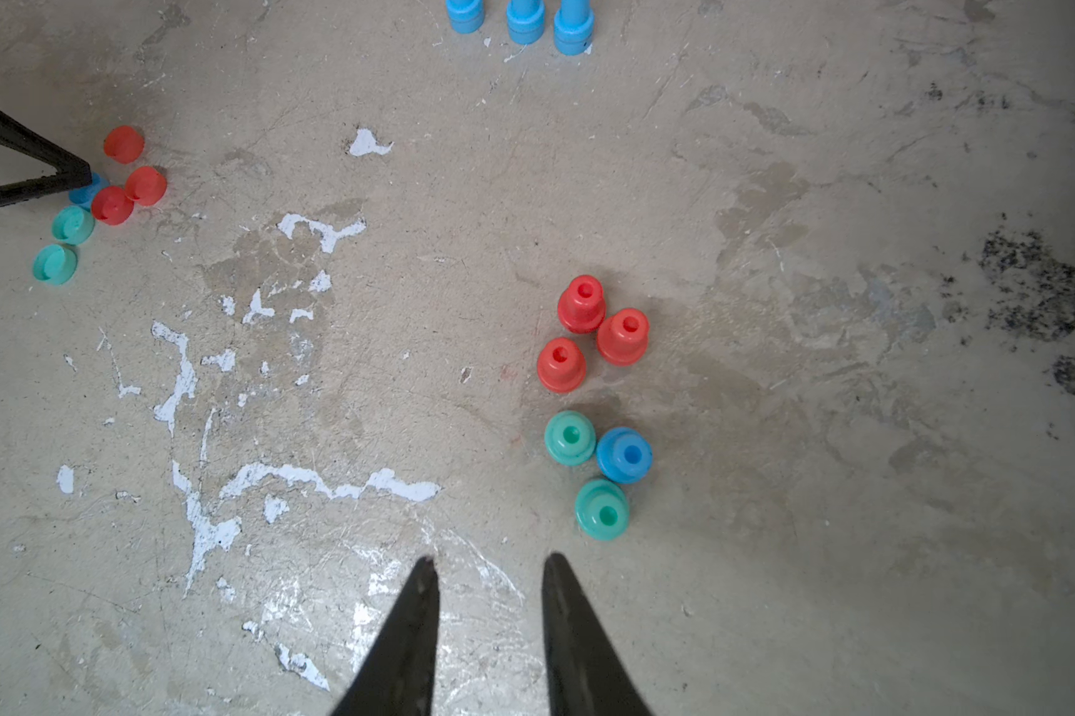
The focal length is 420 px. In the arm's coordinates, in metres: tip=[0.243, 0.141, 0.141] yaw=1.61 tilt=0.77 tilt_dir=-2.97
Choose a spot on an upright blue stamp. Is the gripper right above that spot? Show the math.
Upright blue stamp: pixel (623, 455)
Where the gripper would land: (521, 524)
Gap right in the image: about 0.047 m
Gap up in the image: about 0.031 m
Image right, in the arm's axes = (cos(yaw), sin(yaw)) = (cos(1.61), sin(1.61)) = (-0.039, 0.999)
Image up, in the arm's axes = (-sin(yaw), cos(yaw)) = (-0.999, -0.039)
Move = gap right * image right + gap up * image up = 0.047 * (-0.039, 0.999) + 0.031 * (-0.999, -0.039) = (-0.033, 0.046) m
New position = tip + move = (0.243, 0.141) + (-0.033, 0.046) = (0.210, 0.187) m
Distance to move = sqrt((-0.033)^2 + 0.046^2) = 0.057 m
Lined up (within 0.02 m)? 0.057 >= 0.02, so no
